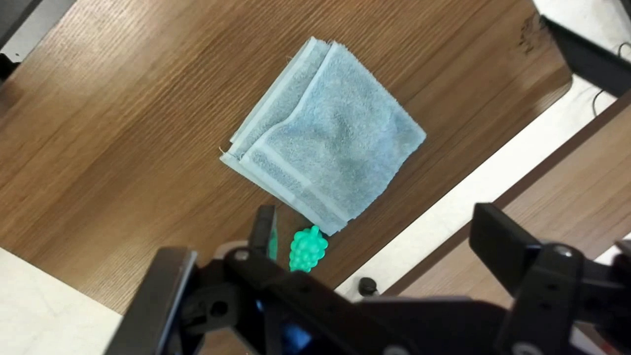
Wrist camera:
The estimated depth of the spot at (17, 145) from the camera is 14.6 inches.
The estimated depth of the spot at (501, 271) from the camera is 5.4 inches.
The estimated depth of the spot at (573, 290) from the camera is 3.5 inches.
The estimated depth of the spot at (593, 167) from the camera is 17.0 inches.
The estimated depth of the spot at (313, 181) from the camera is 17.3 inches.
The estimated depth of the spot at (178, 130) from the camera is 15.5 inches.
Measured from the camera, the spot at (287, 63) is 15.3 inches away.
